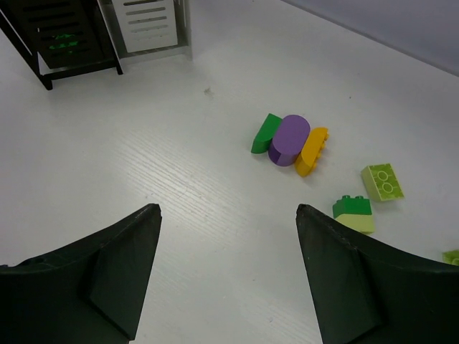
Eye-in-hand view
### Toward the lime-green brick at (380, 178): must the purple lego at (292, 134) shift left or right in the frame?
right

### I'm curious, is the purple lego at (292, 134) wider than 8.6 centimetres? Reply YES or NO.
NO

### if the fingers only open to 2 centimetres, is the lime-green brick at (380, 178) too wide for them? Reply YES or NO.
YES

